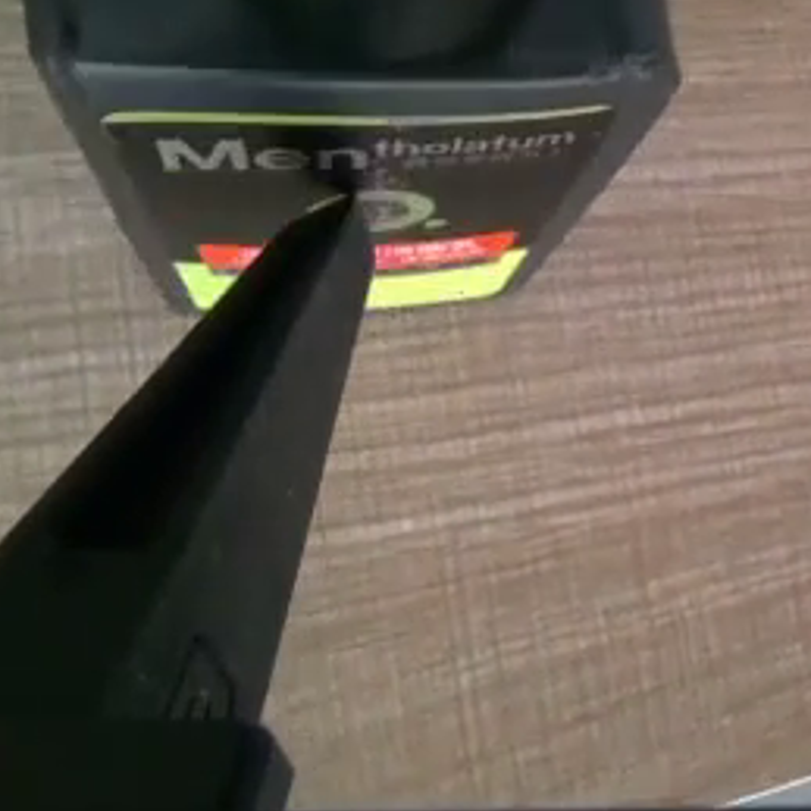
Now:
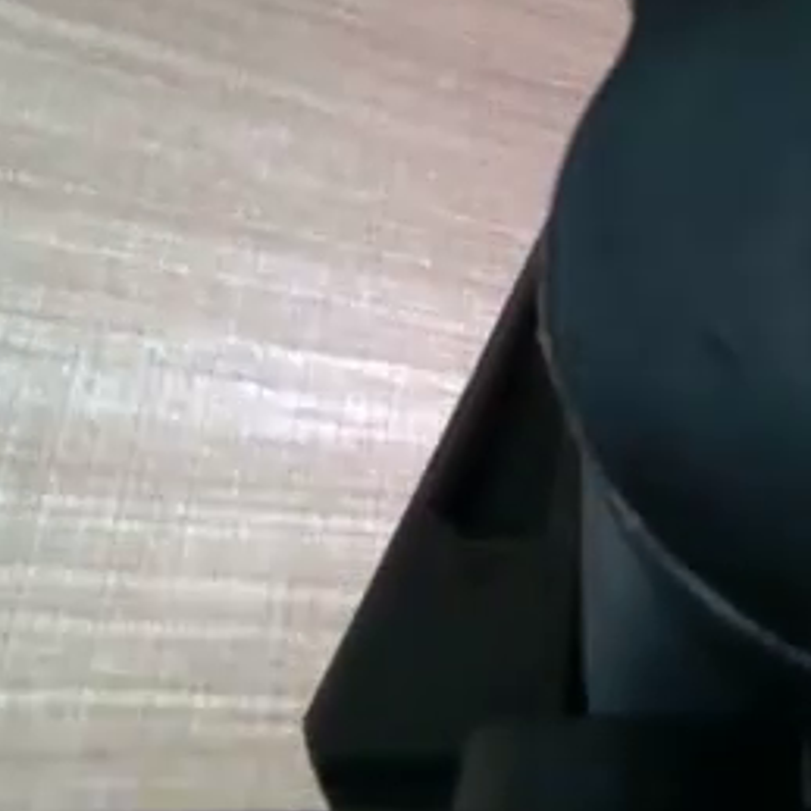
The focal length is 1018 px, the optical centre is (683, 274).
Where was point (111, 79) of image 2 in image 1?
out of view
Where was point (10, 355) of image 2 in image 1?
out of view
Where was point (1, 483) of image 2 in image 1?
out of view
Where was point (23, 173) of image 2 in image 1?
out of view
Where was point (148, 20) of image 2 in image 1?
out of view
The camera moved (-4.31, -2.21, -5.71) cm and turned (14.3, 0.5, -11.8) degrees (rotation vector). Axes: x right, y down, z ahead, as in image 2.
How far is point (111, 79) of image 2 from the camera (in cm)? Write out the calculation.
Same point in image 1: out of view, so can't triangulate
Estimated depth ≈ 23.2 cm
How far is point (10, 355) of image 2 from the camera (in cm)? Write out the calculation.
Same point in image 1: out of view, so can't triangulate
Estimated depth ≈ 20.6 cm
